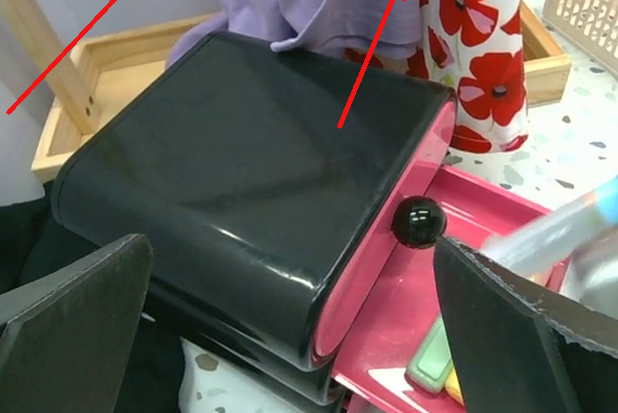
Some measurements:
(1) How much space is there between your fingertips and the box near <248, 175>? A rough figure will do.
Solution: The gap between the jaw tips and the box near <248, 175> is about 13 centimeters.
